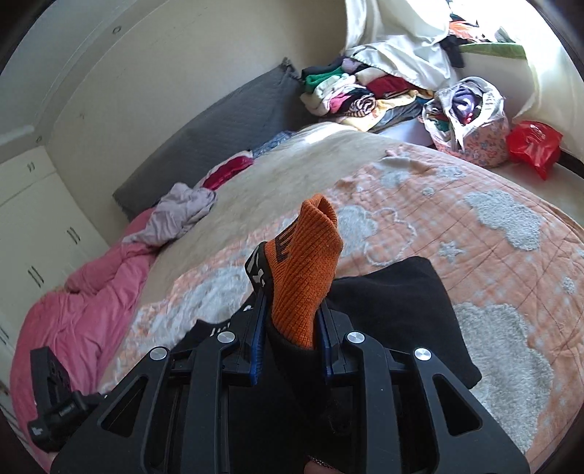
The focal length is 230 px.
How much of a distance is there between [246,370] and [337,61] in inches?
70.94

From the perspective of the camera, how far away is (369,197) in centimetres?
41.3

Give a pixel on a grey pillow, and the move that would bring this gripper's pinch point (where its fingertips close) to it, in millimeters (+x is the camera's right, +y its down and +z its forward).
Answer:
(219, 128), offset (-605, -989, 1554)

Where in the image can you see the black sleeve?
[394, 310]

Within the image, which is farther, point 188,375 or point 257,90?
point 257,90

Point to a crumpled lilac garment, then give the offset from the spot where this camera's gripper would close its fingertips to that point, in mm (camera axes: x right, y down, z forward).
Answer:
(183, 212), offset (-541, -175, 906)

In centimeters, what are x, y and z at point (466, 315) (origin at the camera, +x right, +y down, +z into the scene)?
(17.0, 7.3, 15.8)

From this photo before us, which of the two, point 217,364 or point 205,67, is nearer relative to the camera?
point 217,364

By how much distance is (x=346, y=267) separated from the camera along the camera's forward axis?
0.993 feet

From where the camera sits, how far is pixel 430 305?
0.544 feet

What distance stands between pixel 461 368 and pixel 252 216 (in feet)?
2.093

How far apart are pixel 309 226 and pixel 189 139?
2.049m

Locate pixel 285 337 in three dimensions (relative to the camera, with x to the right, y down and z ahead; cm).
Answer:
(-0.2, 4.1, 8.7)

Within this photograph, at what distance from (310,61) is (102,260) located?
7.336 feet

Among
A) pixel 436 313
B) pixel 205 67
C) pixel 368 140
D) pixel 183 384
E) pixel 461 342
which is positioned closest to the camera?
pixel 183 384

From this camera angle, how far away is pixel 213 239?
72.2cm

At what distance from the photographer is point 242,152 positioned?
65.69 inches

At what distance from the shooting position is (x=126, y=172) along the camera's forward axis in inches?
73.40

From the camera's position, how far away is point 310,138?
3.746ft

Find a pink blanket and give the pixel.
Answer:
(80,303)

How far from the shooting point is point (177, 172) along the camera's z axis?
179.3cm

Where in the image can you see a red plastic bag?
(533, 142)
